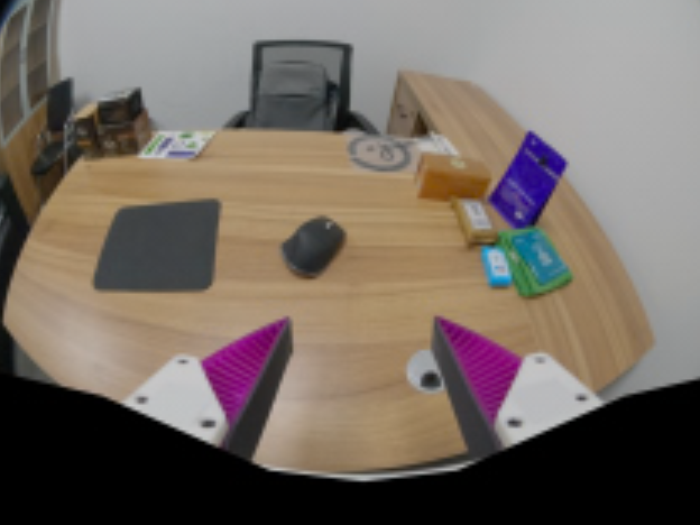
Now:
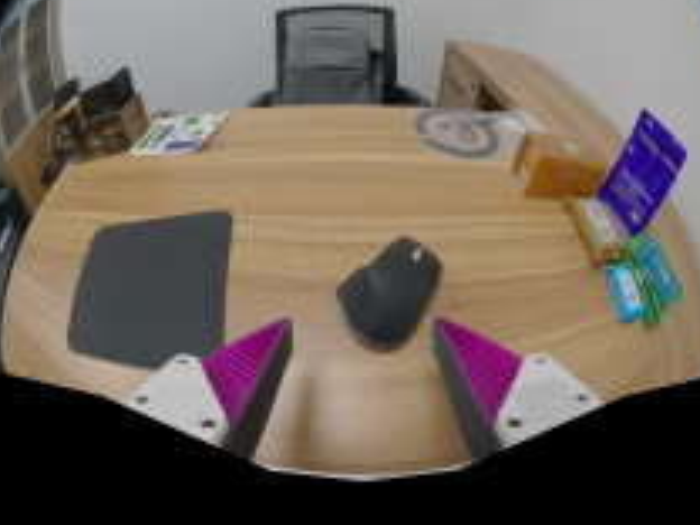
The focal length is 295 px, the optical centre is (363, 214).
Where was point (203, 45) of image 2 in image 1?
[187, 61]
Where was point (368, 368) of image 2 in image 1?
[296, 287]
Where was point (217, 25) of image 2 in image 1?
[201, 44]
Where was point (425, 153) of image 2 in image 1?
[351, 167]
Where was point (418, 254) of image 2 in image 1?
[329, 225]
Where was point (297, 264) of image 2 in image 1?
[260, 231]
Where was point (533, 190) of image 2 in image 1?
[424, 193]
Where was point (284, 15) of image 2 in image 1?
[261, 46]
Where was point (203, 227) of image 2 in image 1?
[201, 209]
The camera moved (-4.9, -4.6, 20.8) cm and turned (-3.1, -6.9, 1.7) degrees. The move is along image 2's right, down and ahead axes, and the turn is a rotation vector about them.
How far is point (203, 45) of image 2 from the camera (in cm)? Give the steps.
In image 1: (187, 61)
Lens distortion: too large to triangulate
Depth by eye ≈ 133.6 cm
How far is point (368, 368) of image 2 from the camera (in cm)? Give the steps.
In image 1: (296, 287)
Lens distortion: too large to triangulate
Depth by eye ≈ 23.2 cm
